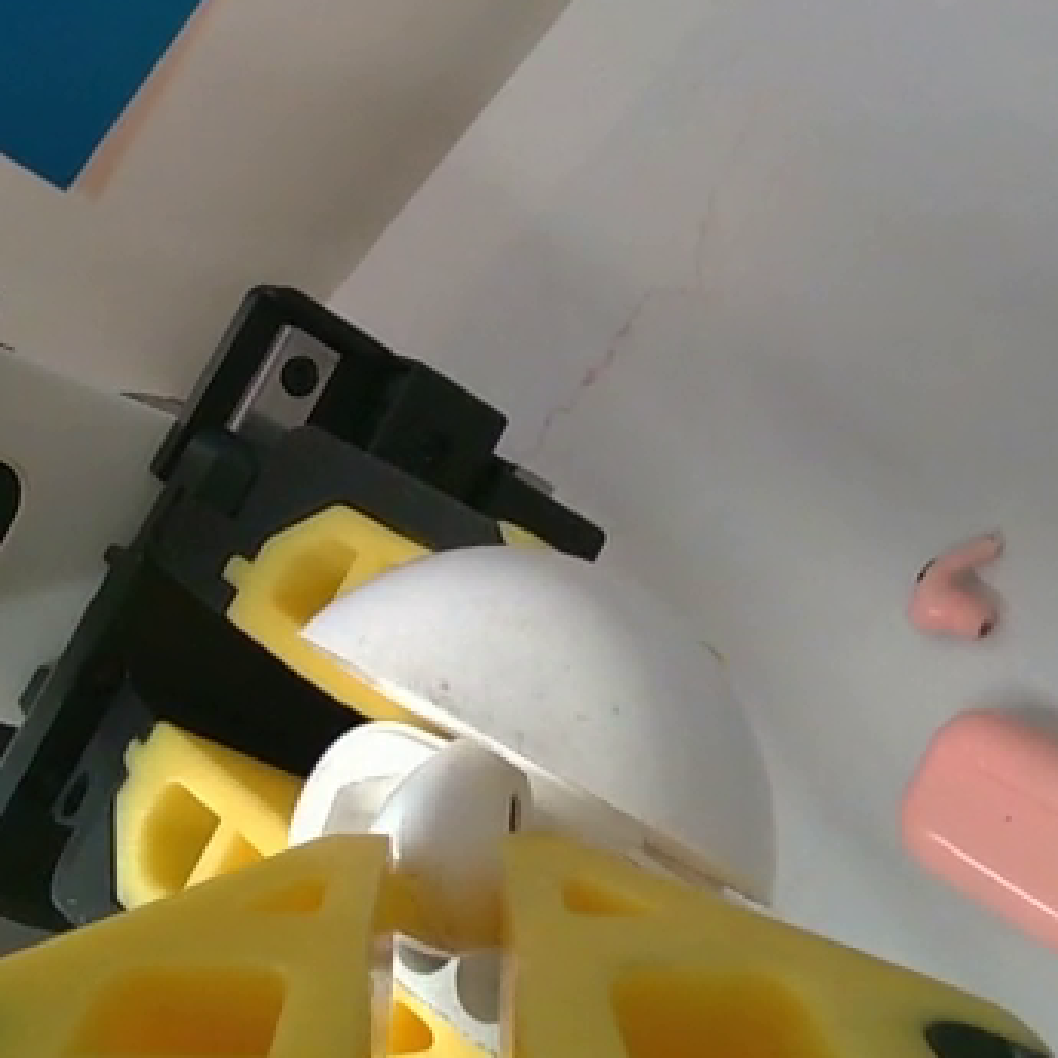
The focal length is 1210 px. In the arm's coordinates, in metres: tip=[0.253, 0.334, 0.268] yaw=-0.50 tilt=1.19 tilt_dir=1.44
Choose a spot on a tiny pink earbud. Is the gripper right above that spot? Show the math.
Tiny pink earbud: at (949, 596)
Going straight down, the gripper lands at: (446, 889)
Gap right in the picture ≈ -0.033 m (measured parallel to the ground, though from here the point appears right of the landing spot)
Gap up in the picture ≈ 0.128 m
Picture right, in the arm's axes = (cos(yaw), sin(yaw)) = (cos(-0.50), sin(-0.50)) = (0.878, -0.479)
Picture up, in the arm's axes = (-sin(yaw), cos(yaw)) = (0.479, 0.878)
Move = gap right * picture right + gap up * picture up = -0.033 * (0.878, -0.479) + 0.128 * (0.479, 0.878) = (0.032, 0.128) m
Goal = tip + move = (0.253, 0.334) + (0.032, 0.128) = (0.285, 0.462) m
Length of the move = sqrt(0.032^2 + 0.128^2) = 0.132 m
Lined up (within 0.02 m)? 0.132 >= 0.02, so no
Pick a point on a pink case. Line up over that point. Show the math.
Pink case: at (1019, 817)
Going straight down, the gripper lands at: (446, 889)
Gap right in the picture ≈ -0.027 m (measured parallel to the ground, though from here the point appears right of the landing spot)
Gap up in the picture ≈ 0.064 m
Picture right, in the arm's axes = (cos(yaw), sin(yaw)) = (cos(-0.50), sin(-0.50)) = (0.878, -0.479)
Picture up, in the arm's axes = (-sin(yaw), cos(yaw)) = (0.479, 0.878)
Move = gap right * picture right + gap up * picture up = -0.027 * (0.878, -0.479) + 0.064 * (0.479, 0.878) = (0.007, 0.069) m
Goal = tip + move = (0.253, 0.334) + (0.007, 0.069) = (0.260, 0.403) m
Length of the move = sqrt(0.007^2 + 0.069^2) = 0.069 m
Lined up to begin with (within 0.02 m)? 0.069 >= 0.02, so no
